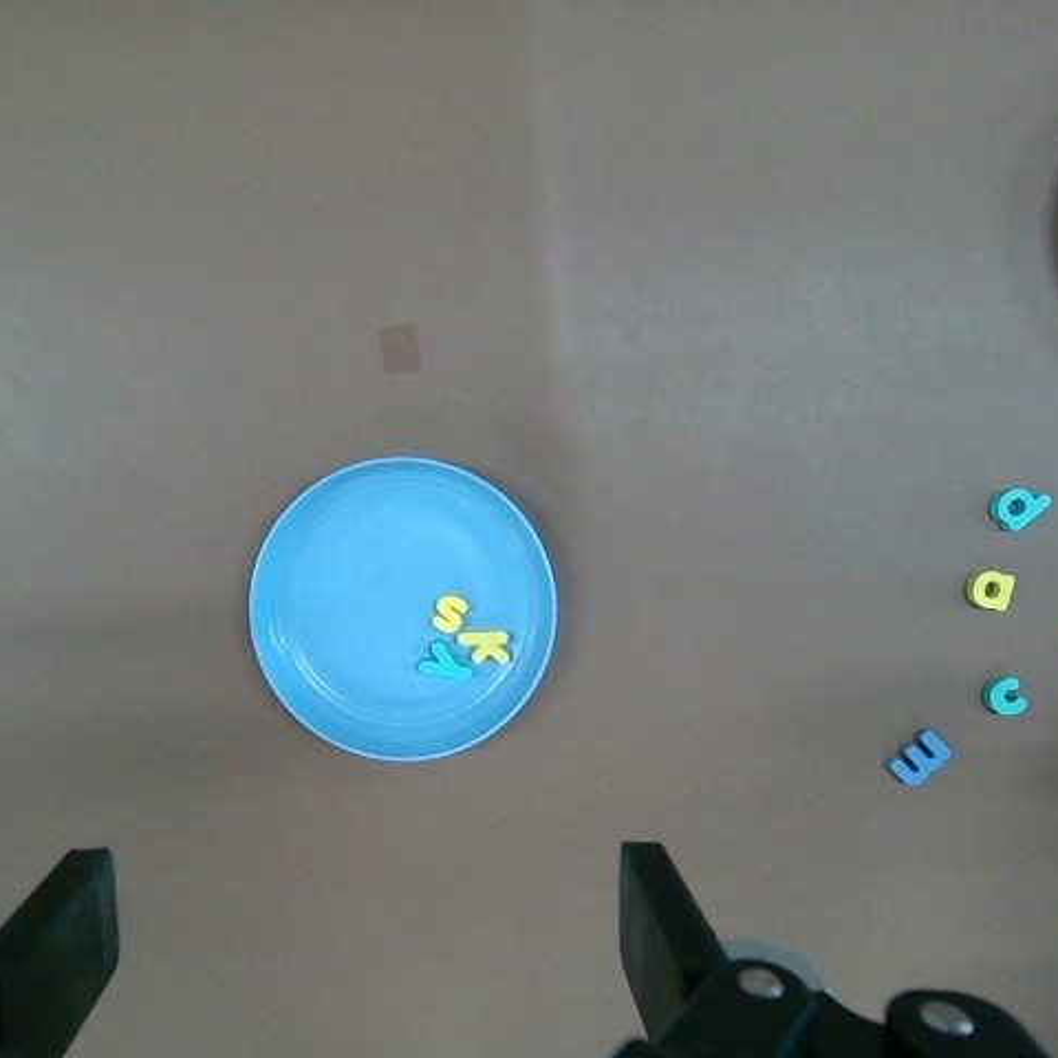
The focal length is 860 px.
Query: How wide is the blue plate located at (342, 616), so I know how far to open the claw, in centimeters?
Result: 19.8
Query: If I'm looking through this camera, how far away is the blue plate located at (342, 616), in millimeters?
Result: 566
